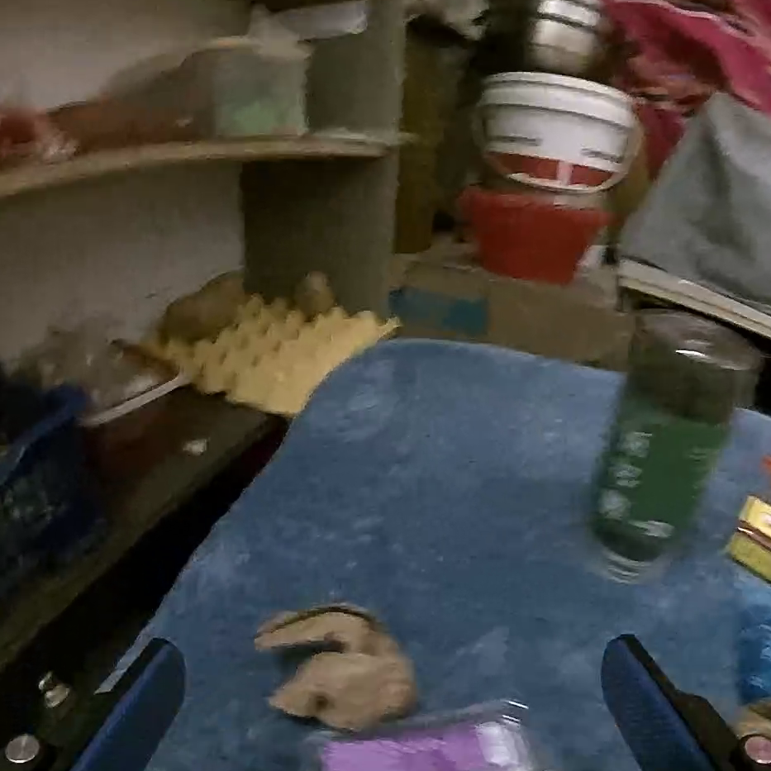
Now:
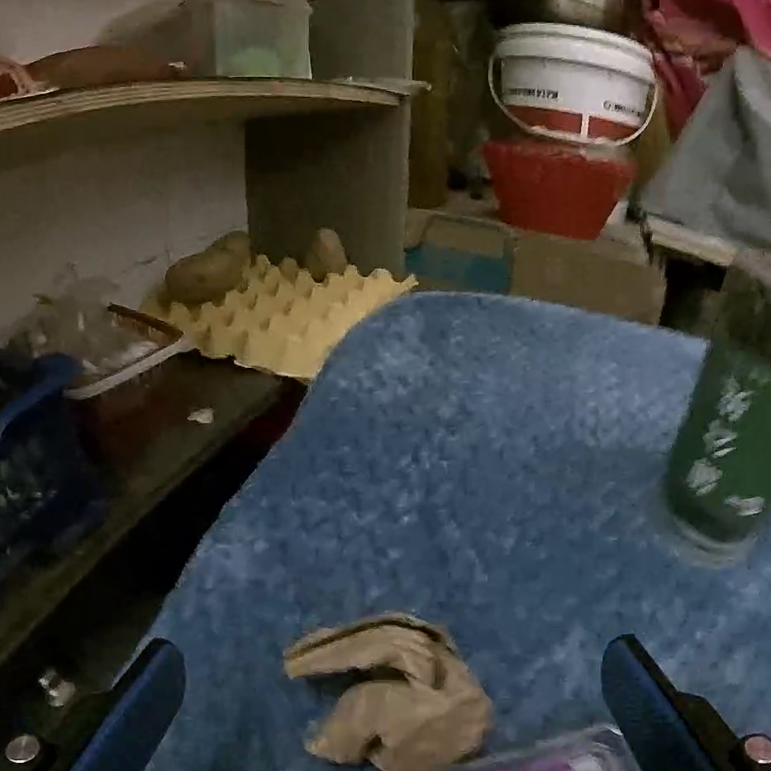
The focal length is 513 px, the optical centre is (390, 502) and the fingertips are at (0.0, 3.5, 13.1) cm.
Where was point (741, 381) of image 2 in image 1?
[640, 422]
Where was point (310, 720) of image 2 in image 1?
[275, 687]
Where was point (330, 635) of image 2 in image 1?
[290, 618]
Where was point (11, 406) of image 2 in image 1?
[30, 431]
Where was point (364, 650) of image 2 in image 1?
[315, 629]
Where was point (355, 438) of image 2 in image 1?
[325, 470]
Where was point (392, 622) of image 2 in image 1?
[337, 609]
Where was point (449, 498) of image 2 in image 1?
[400, 521]
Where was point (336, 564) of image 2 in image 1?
[303, 572]
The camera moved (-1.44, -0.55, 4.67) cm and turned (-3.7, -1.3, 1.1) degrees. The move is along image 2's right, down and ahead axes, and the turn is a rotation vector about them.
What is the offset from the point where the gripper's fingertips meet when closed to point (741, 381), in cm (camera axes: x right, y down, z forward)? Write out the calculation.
In image 1: (640, 422)
Lens distortion: too large to triangulate
Depth by eye ≈ 14.6 cm
Right of the camera ≈ 12.4 cm
Down from the camera ≈ -4.3 cm
From the fingertips = (right, down, depth) − fingertips = (12.4, -4.3, 14.6) − (0.0, 3.5, 13.1) = (12.4, -7.8, 1.5) cm
Between the fingers? no
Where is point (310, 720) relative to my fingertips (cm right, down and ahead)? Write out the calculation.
In image 1: (275, 687)
Lens distortion: large, but it mostly cancels out here
With the camera's turn undone = (275, 687) rotated by (3.7, 1.3, -1.1) degrees = (293, 652)
Disparity in y = 652 − 720 = -68 px
Pixels from centre = 652 − 502 = 150 px
Depth = (focal length × move down − pixels from centre × move ahead) ÷ disparity = (513 × (-0.55) − 150 × 4.67) ÷ (-68) = (-282.15 − 700.5) ÷ (-68) = -982.65 ÷ (-68) = 14.5 cm
Right of the camera ≈ -2.4 cm
Down from the camera ≈ 6.6 cm
From the fingertips = (right, down, depth) − fingertips = (-2.4, 6.6, 14.5) − (0.0, 3.5, 13.1) = (-2.4, 3.1, 1.4) cm
Between the fingers? no
